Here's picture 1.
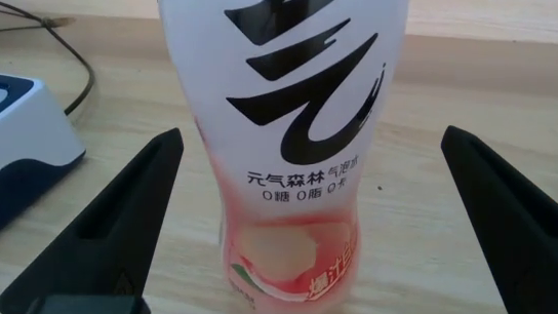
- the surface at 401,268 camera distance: 8 inches
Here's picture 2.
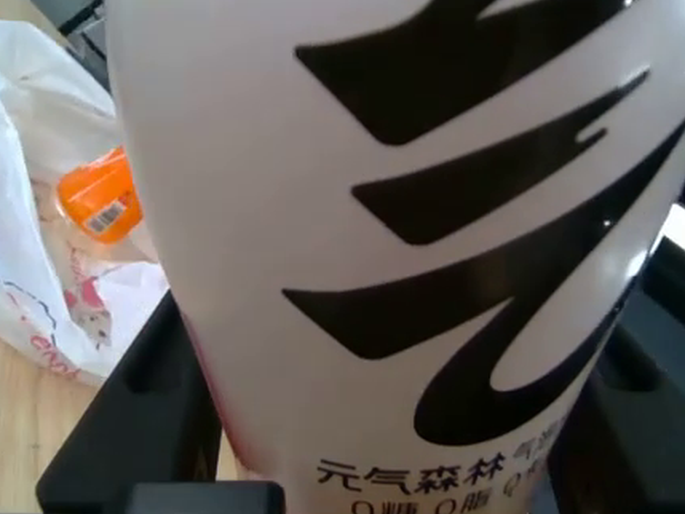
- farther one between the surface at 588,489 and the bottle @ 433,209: The surface at 588,489
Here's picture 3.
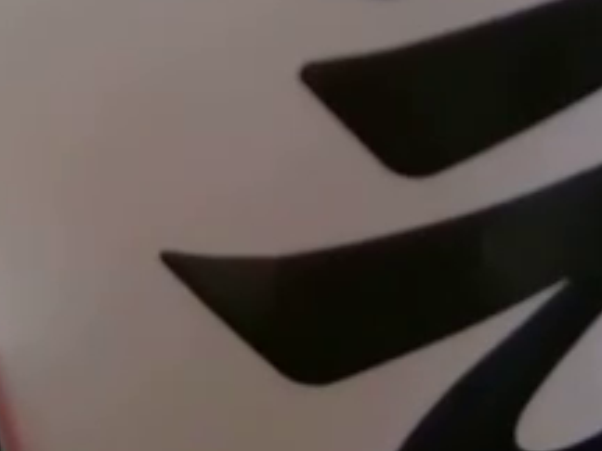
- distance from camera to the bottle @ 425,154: 2 inches
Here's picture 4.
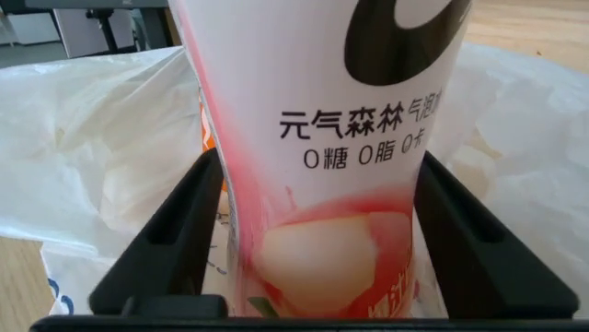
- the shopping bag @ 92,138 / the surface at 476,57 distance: 9 inches
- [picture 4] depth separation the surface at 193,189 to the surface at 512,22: 9 inches
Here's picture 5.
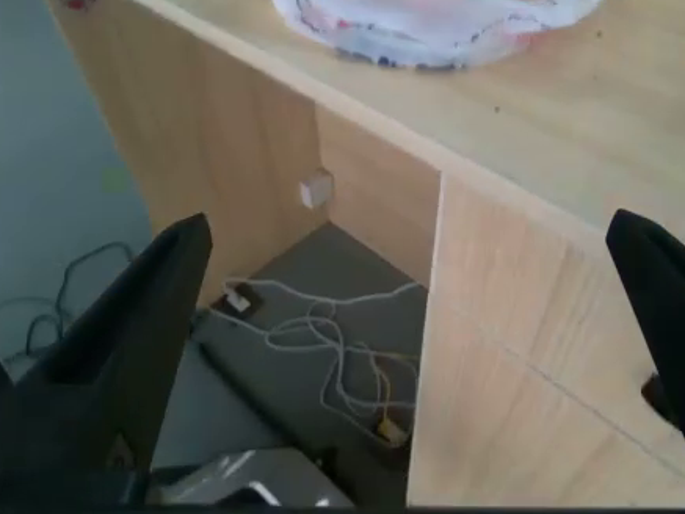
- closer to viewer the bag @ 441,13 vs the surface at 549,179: The surface at 549,179
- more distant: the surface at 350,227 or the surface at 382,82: The surface at 350,227
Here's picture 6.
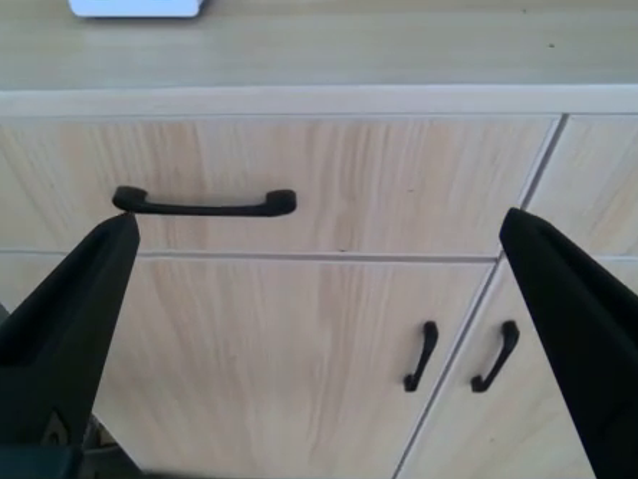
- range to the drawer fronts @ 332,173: 13 inches
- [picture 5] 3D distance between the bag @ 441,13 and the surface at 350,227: 45 inches
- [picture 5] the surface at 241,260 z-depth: 55 inches
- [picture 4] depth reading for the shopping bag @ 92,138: 7 inches
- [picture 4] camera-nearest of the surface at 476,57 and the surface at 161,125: The surface at 476,57
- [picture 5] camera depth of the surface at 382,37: 14 inches
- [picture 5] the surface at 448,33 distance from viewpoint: 13 inches
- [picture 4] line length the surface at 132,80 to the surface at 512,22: 16 inches
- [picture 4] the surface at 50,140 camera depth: 7 inches
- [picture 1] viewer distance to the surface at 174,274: 8 inches
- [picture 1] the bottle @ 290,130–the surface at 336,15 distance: 1 inch
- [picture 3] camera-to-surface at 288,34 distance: 2 inches
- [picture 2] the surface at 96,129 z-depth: 19 inches
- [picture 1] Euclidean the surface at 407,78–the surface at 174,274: 12 inches
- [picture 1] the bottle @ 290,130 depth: 3 inches
